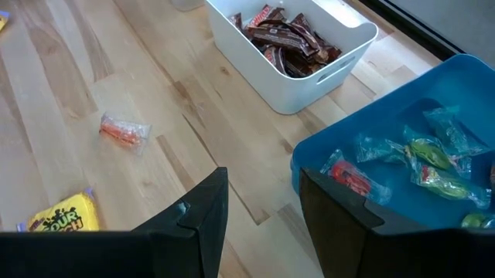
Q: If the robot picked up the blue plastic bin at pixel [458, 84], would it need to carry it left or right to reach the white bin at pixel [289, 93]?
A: left
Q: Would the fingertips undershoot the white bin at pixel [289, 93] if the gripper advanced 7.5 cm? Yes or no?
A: Yes.
